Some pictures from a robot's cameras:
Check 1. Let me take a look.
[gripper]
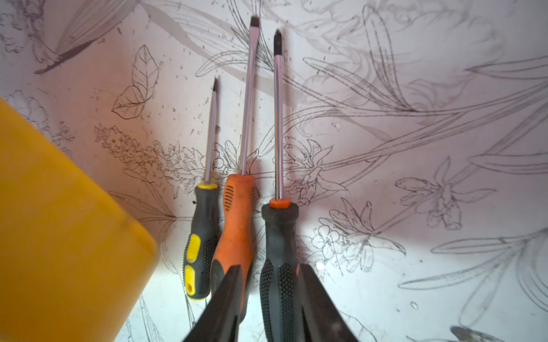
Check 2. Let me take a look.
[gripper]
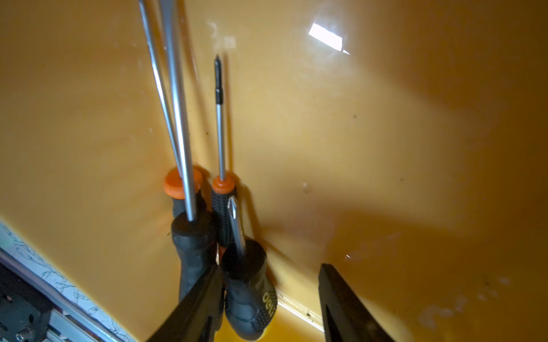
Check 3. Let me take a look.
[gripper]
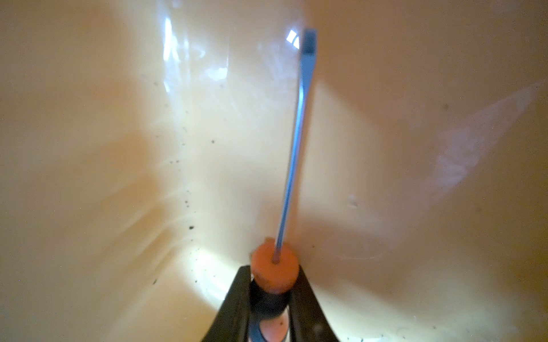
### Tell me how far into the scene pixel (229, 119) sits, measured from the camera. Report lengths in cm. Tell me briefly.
Somewhere near 6.4 centimeters.

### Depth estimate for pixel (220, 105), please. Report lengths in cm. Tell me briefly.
About 6.2 centimeters.

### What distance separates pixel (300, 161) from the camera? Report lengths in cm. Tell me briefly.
Roughly 7.0 centimeters.

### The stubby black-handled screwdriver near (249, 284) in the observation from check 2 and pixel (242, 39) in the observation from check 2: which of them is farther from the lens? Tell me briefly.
The stubby black-handled screwdriver near (249, 284) in the observation from check 2.

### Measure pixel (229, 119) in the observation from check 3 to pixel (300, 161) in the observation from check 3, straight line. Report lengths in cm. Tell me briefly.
Best guess: 2.8 centimeters.

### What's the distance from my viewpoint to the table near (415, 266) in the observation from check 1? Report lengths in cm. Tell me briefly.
Maybe 11.9 centimeters.

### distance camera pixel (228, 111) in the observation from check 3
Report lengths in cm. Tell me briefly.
Its depth is about 6.3 centimeters.

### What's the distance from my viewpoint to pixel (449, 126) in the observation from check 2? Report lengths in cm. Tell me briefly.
Close to 6.1 centimeters.

